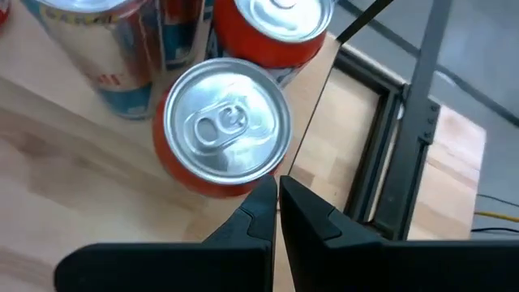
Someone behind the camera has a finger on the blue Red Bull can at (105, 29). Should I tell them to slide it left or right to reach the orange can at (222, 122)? right
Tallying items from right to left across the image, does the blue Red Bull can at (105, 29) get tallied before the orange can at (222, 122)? no
